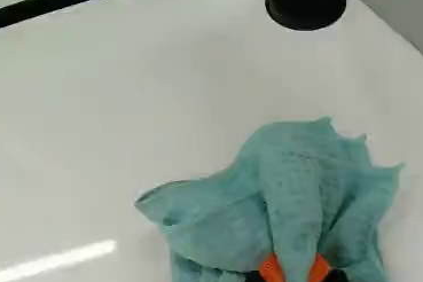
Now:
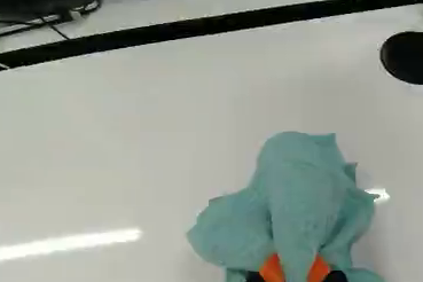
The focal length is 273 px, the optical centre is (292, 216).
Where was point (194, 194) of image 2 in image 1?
[48, 186]
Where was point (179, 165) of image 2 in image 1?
[31, 155]
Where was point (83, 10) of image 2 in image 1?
out of view
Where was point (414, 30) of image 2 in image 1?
out of view
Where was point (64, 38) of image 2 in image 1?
out of view
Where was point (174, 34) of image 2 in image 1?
[32, 10]
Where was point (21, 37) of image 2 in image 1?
out of view
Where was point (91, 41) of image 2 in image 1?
out of view
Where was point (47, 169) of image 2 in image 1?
out of view
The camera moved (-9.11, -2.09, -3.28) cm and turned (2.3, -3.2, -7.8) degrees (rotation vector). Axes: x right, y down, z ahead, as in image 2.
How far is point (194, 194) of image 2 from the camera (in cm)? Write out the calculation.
Match in image 1: (48, 186)
Lens distortion: small
Without the rotation = (48, 186) rotated by (-2.3, 3.2, 7.8) degrees = (81, 168)
Disparity in x = 81 - 194 = -113 px
Pixels from centre = 81 - 292 = -211 px
Depth = (focal length * move right - pixels from centre * move ahead) / disparity = (273 * (-9.11) - (-211) * (-3.28)) / (-113) = (-2487.03 - 692.08) / (-113) = -3179.11 / (-113) = 28.1 cm
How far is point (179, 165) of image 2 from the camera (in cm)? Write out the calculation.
Match in image 1: (31, 155)
Lens distortion: too large to triangulate
Estimated depth ≈ 28.6 cm
